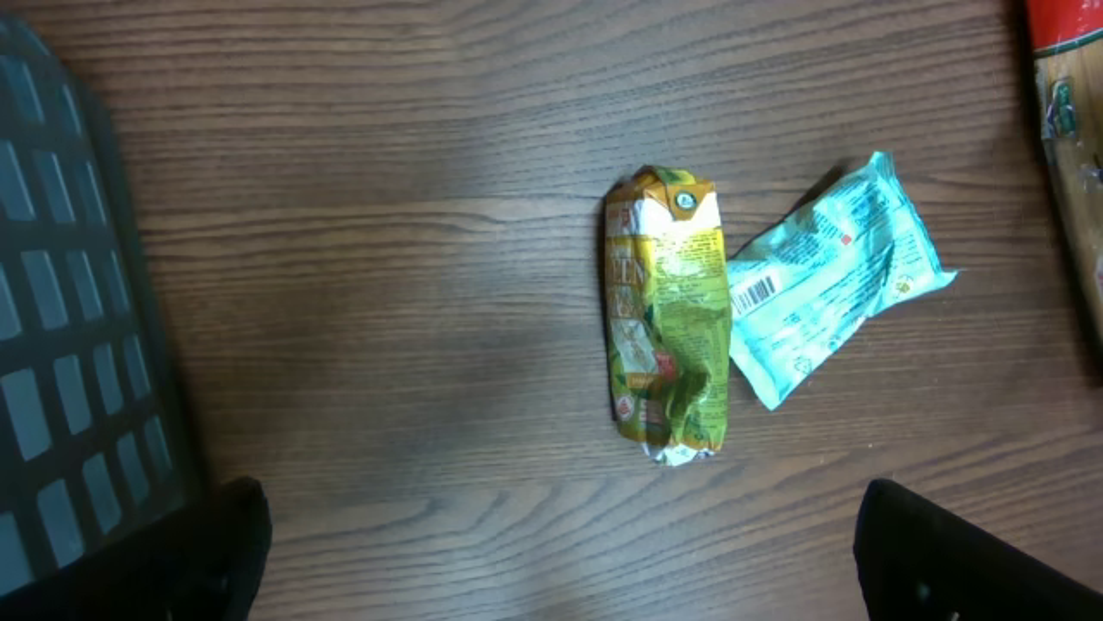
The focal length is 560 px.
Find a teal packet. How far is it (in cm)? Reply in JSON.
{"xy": [845, 261], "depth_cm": 29.5}
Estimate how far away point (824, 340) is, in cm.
30.3
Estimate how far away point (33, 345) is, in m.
0.175
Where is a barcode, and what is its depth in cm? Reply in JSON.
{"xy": [760, 292], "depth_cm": 29.4}
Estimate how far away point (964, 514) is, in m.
0.355
